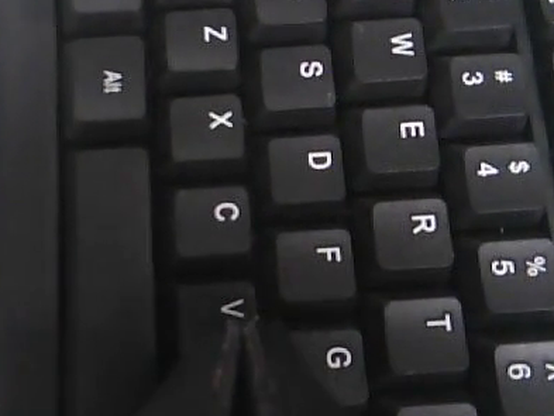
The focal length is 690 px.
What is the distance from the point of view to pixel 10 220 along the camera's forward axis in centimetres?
13.3

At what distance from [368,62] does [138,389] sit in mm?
77

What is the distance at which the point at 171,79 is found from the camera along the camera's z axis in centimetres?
13.8

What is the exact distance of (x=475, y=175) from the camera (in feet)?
0.450

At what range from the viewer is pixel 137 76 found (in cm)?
13.7

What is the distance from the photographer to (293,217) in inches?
5.27

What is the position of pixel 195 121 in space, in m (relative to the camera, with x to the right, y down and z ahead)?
(-0.016, -0.017, 0.136)

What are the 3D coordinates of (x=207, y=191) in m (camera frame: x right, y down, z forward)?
(-0.013, -0.003, 0.133)

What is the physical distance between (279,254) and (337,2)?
0.055 meters

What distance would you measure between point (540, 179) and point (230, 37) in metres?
0.066

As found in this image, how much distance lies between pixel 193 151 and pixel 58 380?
5.0cm

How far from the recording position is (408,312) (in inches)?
5.11

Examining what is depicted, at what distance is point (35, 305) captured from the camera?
12.8 centimetres

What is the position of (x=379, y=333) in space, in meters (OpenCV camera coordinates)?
(0.019, 0.023, 0.129)

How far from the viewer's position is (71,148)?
0.446 feet

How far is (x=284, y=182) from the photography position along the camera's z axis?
0.440 ft

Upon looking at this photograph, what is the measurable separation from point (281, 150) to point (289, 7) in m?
0.031
